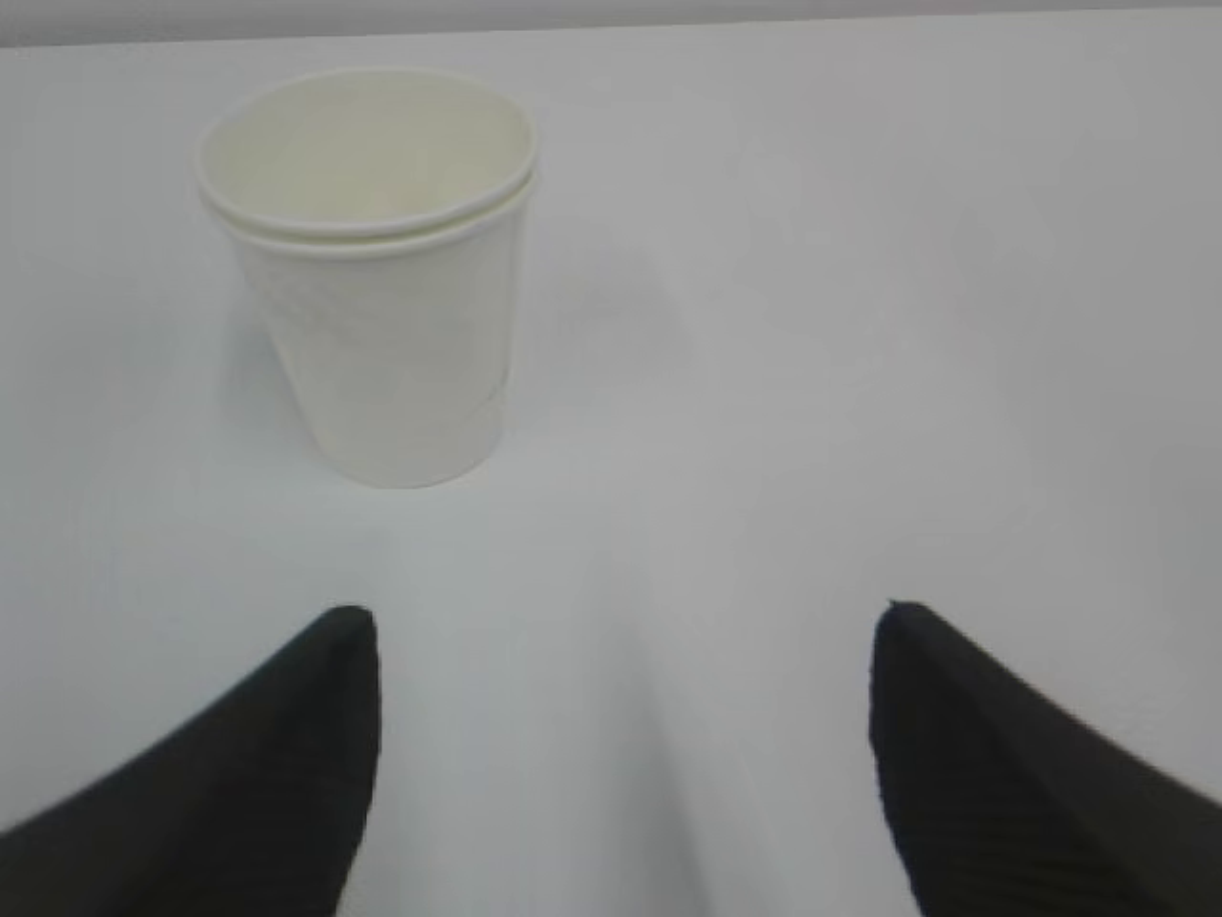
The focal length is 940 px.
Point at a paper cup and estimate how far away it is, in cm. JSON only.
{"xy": [367, 191], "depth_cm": 23.4}
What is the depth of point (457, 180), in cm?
23.3
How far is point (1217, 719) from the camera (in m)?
0.204
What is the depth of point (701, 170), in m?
0.365
